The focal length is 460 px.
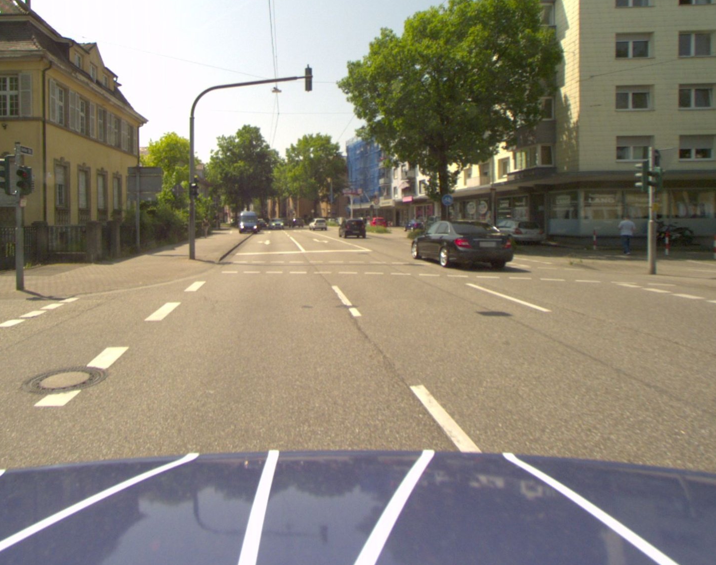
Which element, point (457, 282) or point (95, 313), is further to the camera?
point (457, 282)

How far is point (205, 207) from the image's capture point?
132ft

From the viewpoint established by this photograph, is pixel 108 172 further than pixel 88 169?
Yes

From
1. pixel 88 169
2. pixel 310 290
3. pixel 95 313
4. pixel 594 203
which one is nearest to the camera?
pixel 95 313

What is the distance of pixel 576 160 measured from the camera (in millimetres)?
27784

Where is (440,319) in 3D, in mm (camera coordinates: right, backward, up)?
(1314, -8545, -596)

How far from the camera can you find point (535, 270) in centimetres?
1730

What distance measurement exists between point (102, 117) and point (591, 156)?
27.6 m

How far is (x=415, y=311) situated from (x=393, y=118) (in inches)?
730

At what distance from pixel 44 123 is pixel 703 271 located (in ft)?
88.9

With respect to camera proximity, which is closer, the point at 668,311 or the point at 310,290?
the point at 668,311

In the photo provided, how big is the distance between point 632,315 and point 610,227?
20.6 meters

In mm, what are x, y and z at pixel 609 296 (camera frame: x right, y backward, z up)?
(5531, -11848, -208)

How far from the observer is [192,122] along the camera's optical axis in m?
15.7

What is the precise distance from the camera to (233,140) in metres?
65.2

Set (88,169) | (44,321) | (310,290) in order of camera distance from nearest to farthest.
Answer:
1. (44,321)
2. (310,290)
3. (88,169)

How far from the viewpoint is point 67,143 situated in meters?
19.4

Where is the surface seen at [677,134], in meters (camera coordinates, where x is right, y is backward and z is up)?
(16.88, -27.75, 8.29)

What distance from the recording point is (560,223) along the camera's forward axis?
98.3 feet

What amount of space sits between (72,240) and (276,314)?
17.3m

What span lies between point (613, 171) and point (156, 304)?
26.7 metres

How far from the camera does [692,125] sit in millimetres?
27809

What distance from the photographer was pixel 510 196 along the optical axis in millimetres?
36089
